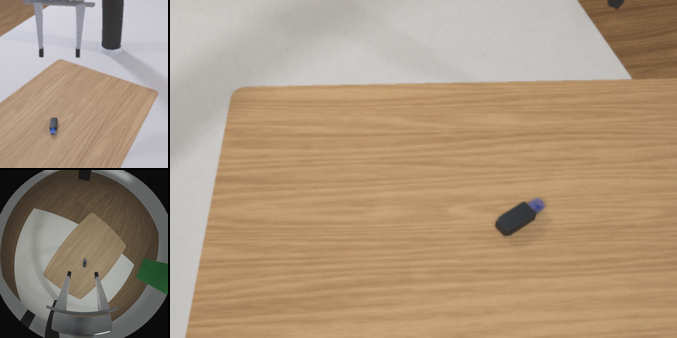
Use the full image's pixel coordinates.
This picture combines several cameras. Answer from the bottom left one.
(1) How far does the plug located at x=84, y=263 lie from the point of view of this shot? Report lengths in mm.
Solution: 362 millimeters or so.
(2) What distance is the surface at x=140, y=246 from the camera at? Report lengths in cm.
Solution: 122.2 centimeters.
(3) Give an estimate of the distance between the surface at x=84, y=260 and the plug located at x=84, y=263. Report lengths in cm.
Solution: It comes to 1.9 centimeters.
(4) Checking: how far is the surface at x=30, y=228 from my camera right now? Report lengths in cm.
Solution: Roughly 30.8 centimeters from the viewpoint.
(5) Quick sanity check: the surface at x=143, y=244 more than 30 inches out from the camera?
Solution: Yes
